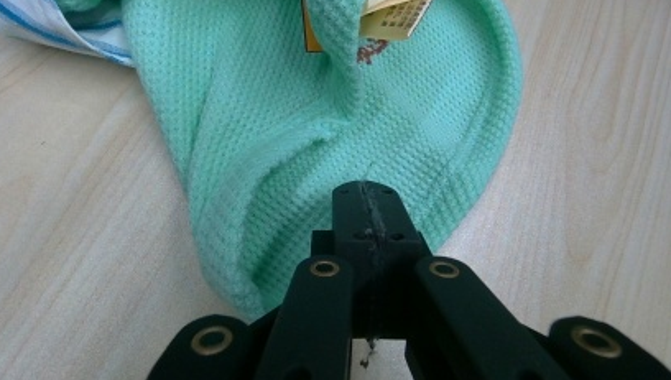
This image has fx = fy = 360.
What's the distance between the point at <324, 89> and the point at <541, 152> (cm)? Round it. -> 9 cm.
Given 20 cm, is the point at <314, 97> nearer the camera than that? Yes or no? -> Yes.
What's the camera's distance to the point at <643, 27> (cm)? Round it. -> 16 cm.
